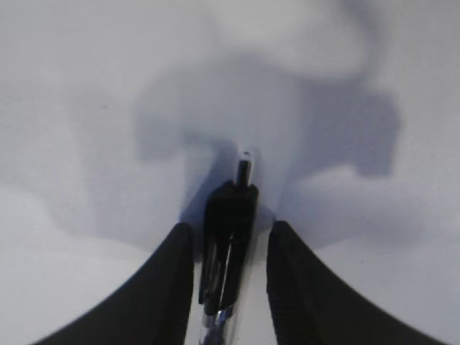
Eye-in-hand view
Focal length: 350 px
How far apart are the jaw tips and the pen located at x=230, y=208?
1.7 centimeters
